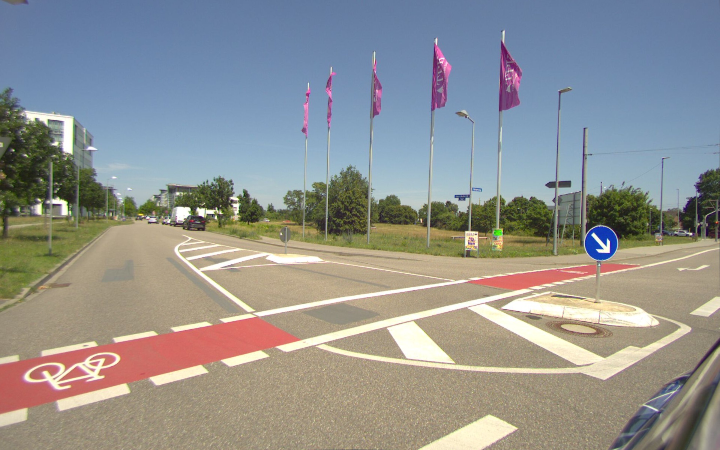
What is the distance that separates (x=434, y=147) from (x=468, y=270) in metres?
11.6

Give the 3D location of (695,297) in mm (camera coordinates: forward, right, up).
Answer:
(8004, 7324, -1594)

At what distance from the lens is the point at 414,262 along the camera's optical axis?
47.9ft

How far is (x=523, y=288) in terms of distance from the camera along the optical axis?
8.77 meters

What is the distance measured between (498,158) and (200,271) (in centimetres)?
1694

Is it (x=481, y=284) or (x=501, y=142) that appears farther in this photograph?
(x=501, y=142)

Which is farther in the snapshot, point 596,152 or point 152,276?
point 596,152

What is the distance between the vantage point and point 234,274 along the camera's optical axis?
10120mm

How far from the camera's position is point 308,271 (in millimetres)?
10836

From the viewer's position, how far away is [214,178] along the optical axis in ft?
134

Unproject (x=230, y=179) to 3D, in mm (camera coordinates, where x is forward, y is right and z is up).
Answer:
(42048, -14135, 4515)

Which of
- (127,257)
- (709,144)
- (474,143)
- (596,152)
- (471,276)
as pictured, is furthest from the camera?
(596,152)

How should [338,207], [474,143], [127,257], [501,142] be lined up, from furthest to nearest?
[338,207] > [501,142] > [474,143] > [127,257]

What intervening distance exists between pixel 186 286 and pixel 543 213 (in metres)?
66.4

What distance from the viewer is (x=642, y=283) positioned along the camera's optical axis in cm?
1001

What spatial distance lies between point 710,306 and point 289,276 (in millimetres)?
8839

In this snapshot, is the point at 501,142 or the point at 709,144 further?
the point at 709,144

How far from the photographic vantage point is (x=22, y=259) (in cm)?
1071

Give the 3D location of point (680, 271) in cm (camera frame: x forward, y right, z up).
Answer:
(1373, 1201, -180)

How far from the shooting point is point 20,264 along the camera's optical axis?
9.53m

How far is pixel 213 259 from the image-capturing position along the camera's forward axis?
1341 cm

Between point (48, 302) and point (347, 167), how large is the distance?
6286 centimetres

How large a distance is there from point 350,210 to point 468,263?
46410mm
